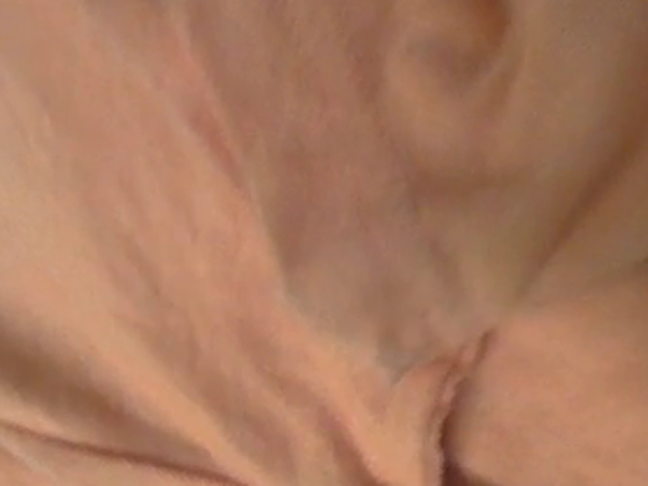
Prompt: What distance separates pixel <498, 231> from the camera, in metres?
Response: 0.138 metres, roughly.

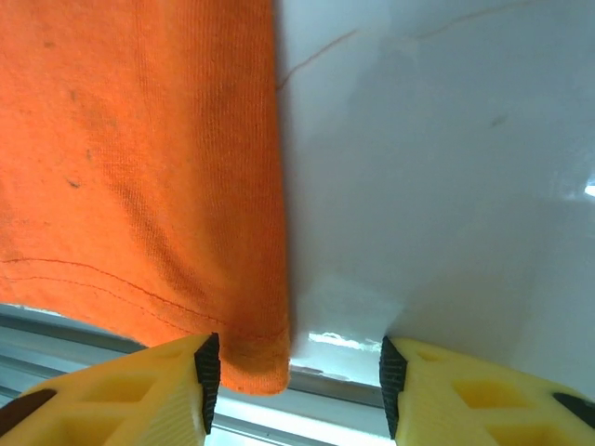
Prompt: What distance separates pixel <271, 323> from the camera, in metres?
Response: 0.092 metres, roughly.

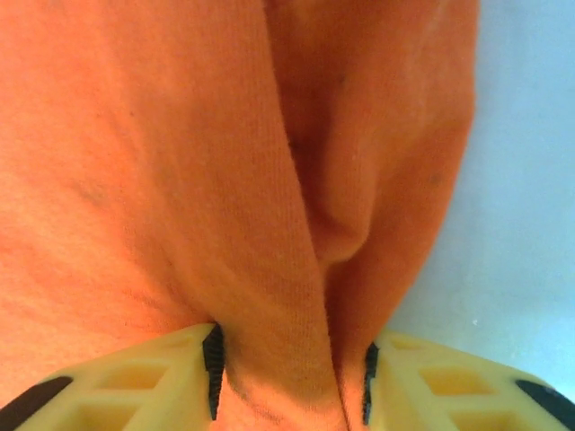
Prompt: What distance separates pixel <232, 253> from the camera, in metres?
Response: 0.072 metres, roughly.

